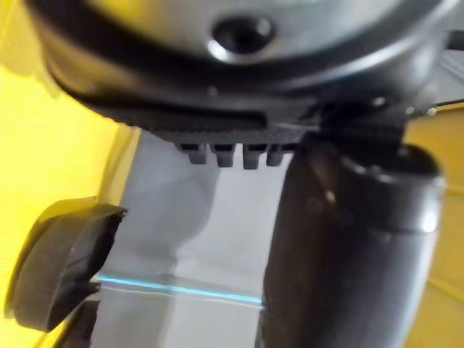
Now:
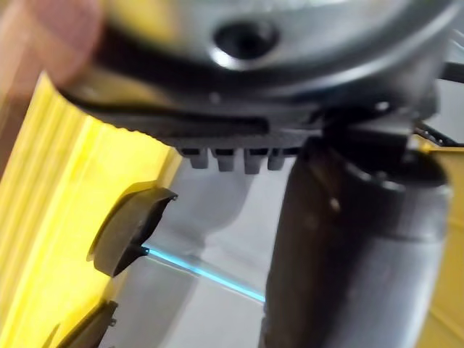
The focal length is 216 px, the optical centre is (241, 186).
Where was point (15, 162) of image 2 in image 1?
out of view
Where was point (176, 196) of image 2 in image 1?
[125, 211]
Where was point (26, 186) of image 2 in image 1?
out of view
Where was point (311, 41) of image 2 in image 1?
moved
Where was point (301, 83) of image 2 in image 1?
moved
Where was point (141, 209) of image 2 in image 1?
[70, 233]
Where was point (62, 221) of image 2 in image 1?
out of view
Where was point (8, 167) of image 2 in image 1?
out of view
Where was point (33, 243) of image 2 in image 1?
out of view
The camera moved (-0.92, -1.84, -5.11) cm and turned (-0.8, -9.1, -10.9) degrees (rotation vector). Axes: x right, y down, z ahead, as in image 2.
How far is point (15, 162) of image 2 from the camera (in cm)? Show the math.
Same point in image 1: out of view, so can't triangulate
Estimated depth ~ 16.4 cm
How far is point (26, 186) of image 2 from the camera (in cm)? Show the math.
Same point in image 1: out of view, so can't triangulate
Estimated depth ~ 17.0 cm
